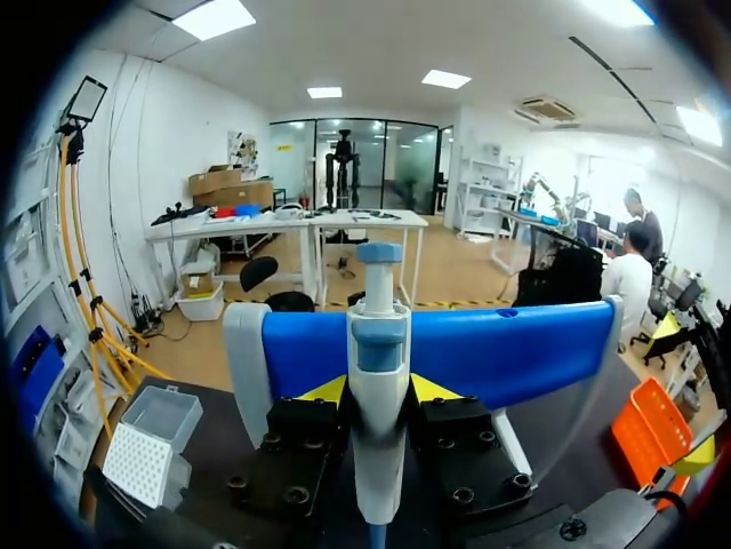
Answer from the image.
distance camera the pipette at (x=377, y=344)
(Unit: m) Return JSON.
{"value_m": 0.09}
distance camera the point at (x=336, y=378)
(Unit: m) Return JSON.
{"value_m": 0.12}
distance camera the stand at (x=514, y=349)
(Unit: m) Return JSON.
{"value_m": 0.12}
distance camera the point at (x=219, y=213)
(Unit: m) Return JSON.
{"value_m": 1.54}
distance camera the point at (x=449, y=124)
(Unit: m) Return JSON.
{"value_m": 4.05}
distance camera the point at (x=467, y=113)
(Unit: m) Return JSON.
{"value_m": 3.40}
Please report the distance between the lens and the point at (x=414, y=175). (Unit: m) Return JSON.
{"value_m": 5.24}
